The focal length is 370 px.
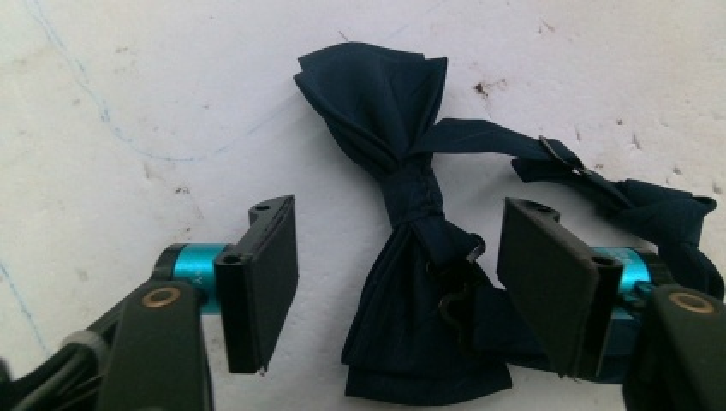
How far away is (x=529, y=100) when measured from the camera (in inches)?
5.35

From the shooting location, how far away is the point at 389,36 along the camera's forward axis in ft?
0.472

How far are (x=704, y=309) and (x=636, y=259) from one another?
16 millimetres

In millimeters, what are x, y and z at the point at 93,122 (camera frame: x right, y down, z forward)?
(-97, -30, 133)

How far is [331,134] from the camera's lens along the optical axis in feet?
0.432

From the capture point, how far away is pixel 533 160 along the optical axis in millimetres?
103

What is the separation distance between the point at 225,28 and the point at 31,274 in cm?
10.9

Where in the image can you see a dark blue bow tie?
(403,238)

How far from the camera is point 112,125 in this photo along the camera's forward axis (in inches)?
5.20

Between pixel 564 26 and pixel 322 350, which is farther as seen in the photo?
pixel 564 26

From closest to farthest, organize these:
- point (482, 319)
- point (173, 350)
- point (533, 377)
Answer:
point (173, 350) → point (482, 319) → point (533, 377)

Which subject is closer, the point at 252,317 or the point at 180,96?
the point at 252,317

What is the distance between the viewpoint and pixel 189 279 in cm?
7.3

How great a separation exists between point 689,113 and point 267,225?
154mm

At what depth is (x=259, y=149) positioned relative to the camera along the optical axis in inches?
5.10

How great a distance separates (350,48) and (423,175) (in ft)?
0.152

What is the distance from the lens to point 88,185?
0.125 metres

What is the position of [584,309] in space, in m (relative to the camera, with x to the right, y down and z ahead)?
(0.038, 0.018, 0.063)
